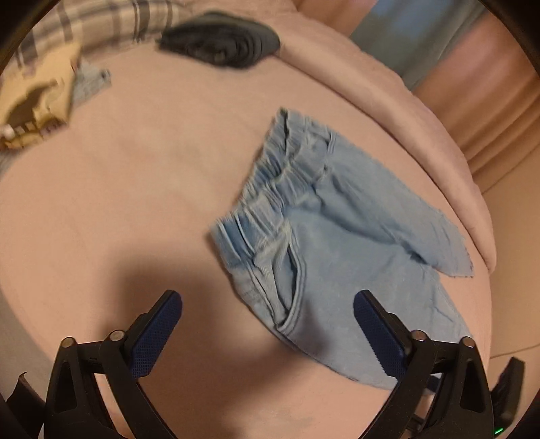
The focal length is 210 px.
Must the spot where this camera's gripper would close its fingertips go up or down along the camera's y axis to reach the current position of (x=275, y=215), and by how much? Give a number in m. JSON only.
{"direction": "up", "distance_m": 0.045}

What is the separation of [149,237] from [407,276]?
296mm

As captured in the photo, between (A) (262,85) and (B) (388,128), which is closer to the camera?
(A) (262,85)

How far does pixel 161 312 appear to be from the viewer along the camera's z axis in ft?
0.263

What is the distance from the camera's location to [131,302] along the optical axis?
0.367 feet

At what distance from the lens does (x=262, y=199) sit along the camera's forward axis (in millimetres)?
164

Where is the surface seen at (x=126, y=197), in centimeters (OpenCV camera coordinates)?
(-11.3, -2.4, 13.7)

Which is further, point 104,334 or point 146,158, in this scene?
point 146,158

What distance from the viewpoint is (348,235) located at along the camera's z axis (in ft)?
0.683

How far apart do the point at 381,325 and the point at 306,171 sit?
14.9 centimetres

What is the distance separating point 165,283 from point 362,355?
177 millimetres

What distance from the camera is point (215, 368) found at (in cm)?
11.6

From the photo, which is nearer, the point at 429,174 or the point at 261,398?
the point at 261,398

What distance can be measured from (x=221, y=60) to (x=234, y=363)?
0.357 m

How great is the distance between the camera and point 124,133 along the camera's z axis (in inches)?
6.17

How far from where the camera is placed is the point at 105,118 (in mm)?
153

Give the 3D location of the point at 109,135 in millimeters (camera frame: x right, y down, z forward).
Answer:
(-161, -94, 149)

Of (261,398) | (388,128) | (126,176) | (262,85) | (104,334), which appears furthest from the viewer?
(388,128)

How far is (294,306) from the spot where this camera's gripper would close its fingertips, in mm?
36

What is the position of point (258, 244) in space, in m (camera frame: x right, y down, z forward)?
(-0.008, 0.012, 0.151)

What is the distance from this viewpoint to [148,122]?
0.568 feet

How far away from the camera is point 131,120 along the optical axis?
0.165 metres

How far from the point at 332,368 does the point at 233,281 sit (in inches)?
4.46

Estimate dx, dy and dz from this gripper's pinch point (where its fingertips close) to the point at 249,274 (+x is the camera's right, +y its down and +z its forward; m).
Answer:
(-0.014, -0.002, 0.014)

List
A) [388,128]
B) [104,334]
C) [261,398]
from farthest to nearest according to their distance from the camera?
1. [388,128]
2. [261,398]
3. [104,334]

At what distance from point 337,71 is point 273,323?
1.548ft

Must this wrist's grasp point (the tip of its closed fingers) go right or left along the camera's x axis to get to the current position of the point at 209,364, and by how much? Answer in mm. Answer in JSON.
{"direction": "left", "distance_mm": 41}
